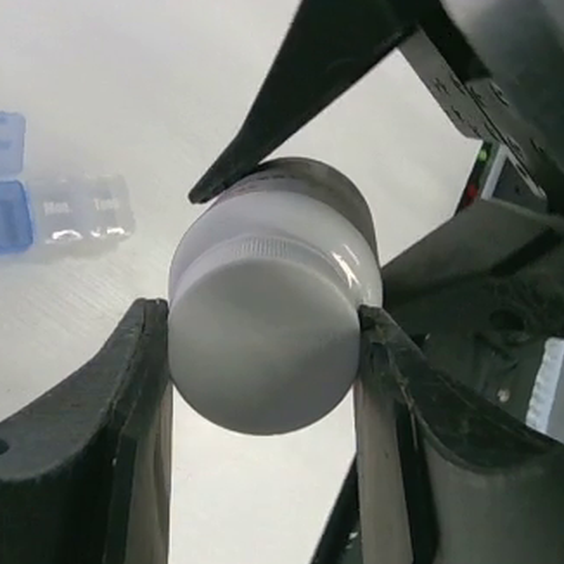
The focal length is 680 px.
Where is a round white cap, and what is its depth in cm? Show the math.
Position in the image: (263, 312)
Endpoints: (264, 237), (264, 433)
Span in pixels = 433 - 237 = 196 px
Real span ≈ 4.0 cm
Distance from the camera = focal length × real span / span in pixels = 680 × 4.0 / 196 = 13.9 cm
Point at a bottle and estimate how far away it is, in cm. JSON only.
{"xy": [274, 272], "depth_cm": 13.0}
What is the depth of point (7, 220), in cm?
36.3
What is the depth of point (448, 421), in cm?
8.3
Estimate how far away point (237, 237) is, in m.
0.136
